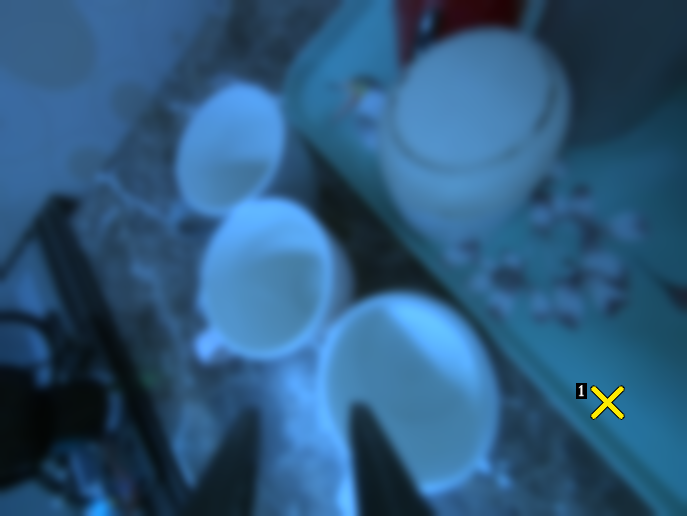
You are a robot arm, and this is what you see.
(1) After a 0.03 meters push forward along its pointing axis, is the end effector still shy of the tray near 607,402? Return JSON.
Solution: {"answer": true}
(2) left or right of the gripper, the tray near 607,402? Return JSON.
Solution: {"answer": "right"}
